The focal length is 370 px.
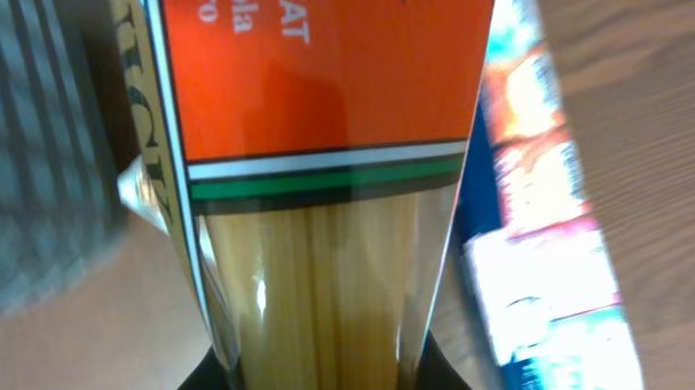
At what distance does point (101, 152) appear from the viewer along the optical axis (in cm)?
24.9

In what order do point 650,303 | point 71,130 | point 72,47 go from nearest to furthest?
point 71,130
point 72,47
point 650,303

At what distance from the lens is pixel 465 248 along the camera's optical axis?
223 millimetres

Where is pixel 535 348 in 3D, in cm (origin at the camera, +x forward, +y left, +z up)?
(21.3, -10.7, -8.7)

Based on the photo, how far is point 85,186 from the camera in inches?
8.44

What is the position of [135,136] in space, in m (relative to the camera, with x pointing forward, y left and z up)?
(0.278, 0.161, 0.044)

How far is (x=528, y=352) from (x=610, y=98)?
20.2cm

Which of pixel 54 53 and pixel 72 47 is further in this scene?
pixel 72 47

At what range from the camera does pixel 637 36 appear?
0.939ft

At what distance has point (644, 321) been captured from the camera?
26.5 cm

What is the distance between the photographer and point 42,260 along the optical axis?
174 mm

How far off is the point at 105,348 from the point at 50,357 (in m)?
0.039

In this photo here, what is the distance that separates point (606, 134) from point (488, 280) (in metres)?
0.161

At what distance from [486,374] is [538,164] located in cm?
15.1

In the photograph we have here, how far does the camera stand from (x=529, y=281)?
0.215 m

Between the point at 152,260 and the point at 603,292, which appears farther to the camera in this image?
the point at 152,260

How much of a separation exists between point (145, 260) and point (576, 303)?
0.932 feet

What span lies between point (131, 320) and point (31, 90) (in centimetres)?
16.4

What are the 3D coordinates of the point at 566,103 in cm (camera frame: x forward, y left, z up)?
(28.1, -16.6, 7.0)

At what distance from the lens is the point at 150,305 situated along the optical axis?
0.265 metres

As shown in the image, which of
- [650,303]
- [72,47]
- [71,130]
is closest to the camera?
[71,130]

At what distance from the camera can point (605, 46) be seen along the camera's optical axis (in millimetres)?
285
